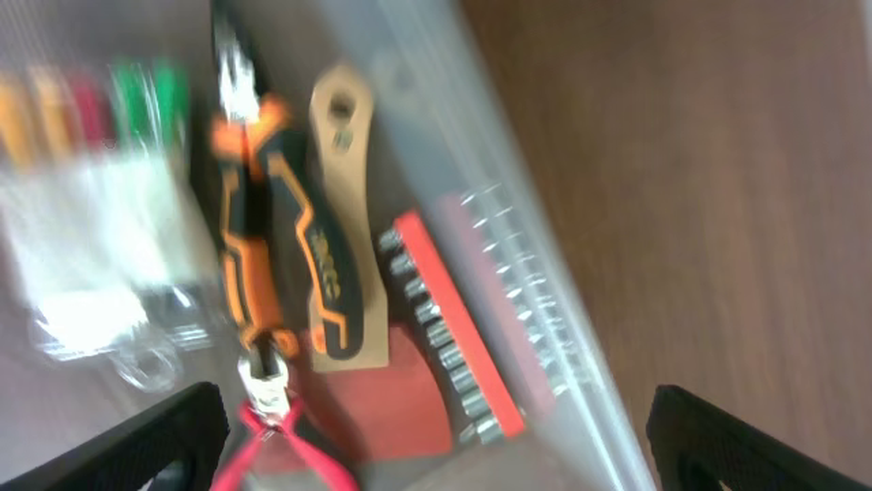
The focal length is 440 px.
fingertip-to-tan handle located at <341, 109> displacement (millimetres) ... left 39, then up 45, then forward 122
